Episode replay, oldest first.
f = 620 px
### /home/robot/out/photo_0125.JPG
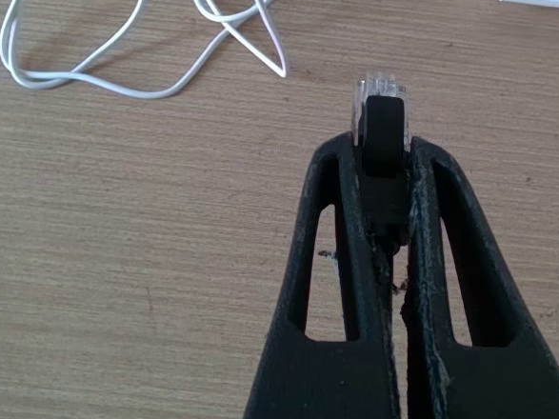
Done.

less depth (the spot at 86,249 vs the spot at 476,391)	the spot at 476,391
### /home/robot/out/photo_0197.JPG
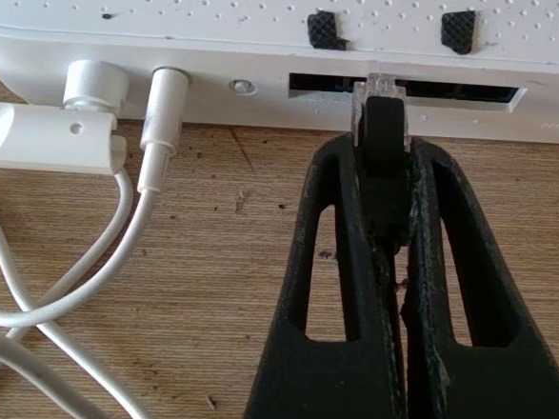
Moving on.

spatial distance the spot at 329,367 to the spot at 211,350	6.7cm
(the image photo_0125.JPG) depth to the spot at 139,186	27.7cm
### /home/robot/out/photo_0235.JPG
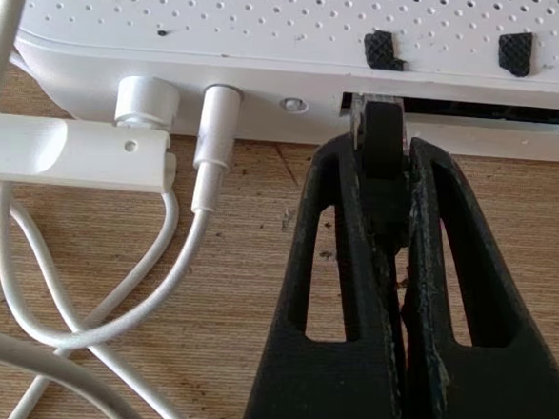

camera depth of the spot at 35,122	13.2cm
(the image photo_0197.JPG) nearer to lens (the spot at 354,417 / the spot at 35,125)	the spot at 354,417
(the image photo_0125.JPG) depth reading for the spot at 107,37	30.4cm
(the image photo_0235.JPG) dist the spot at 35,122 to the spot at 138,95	2.2cm
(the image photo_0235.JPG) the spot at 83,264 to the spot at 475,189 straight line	9.8cm
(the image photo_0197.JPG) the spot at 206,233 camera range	15.1cm
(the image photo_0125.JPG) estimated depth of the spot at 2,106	29.2cm
